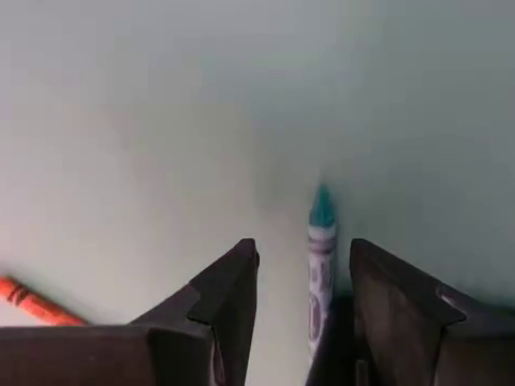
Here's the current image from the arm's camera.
remaining stroke from the gripper tips to the orange crayon near x=26, y=298 (centimetres)	7.3
fingertip-to-teal crayon near x=321, y=263 displacement (centimetres; use signs: + is right and up and forward)	1.0, -1.9, 2.8
the orange crayon near x=26, y=298 in-plane gripper correction (centimetres; count right and up as positive)	-15.5, -7.1
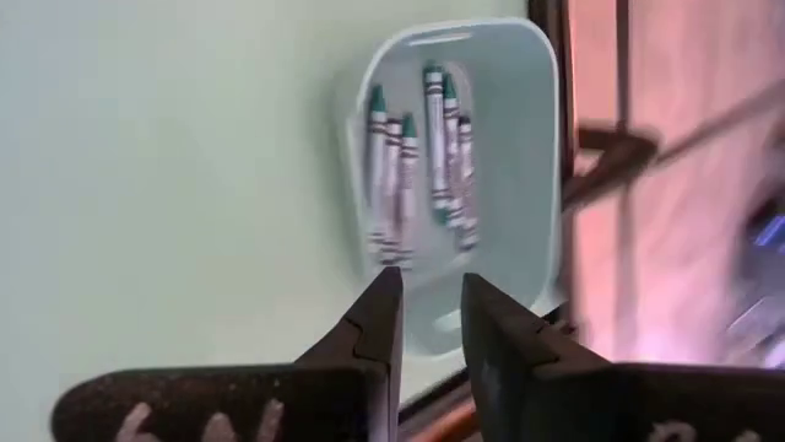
remaining stroke from the gripper tips to the teal bin near x=454, y=172 (centimetres)	14.7
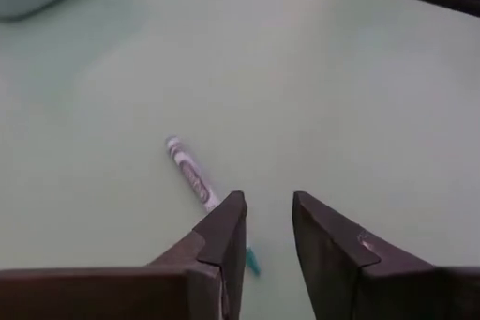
remaining stroke from the gripper tips to the loose blue crayon near x=188, y=173 (centimetres)	7.0
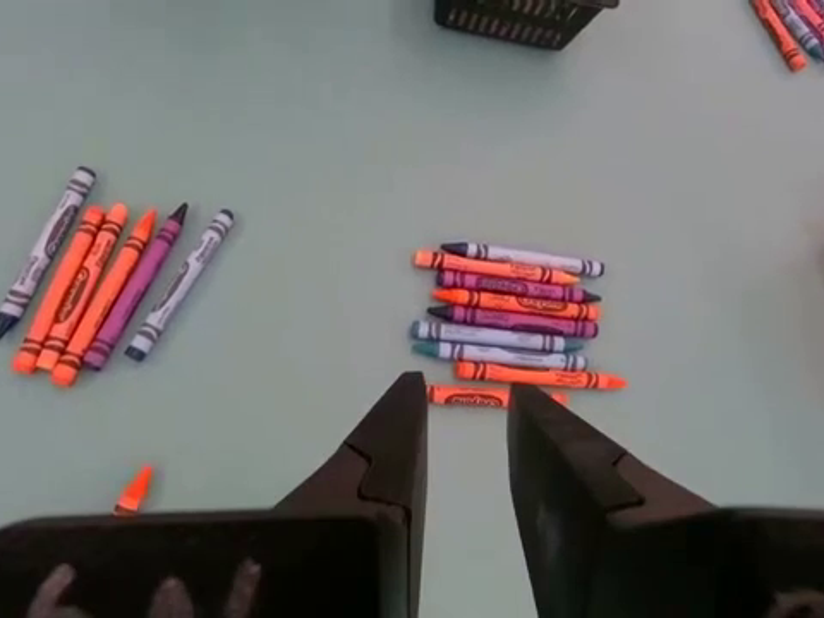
remaining stroke from the gripper tips to the fanned group near x=105, y=277 (centimetres)	15.6
